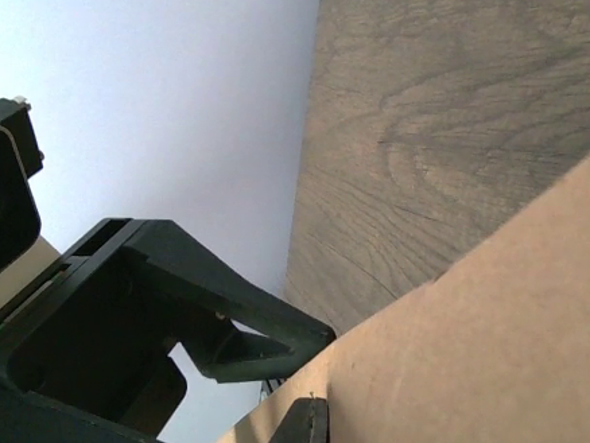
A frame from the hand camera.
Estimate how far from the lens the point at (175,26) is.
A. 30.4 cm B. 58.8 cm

B

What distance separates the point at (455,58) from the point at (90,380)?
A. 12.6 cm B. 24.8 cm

B

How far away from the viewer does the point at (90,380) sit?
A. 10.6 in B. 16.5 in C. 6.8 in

C

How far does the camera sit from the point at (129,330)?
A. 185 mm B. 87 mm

A

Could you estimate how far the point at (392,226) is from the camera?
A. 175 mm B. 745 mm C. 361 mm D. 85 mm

C

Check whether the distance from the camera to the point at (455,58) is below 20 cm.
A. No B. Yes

A

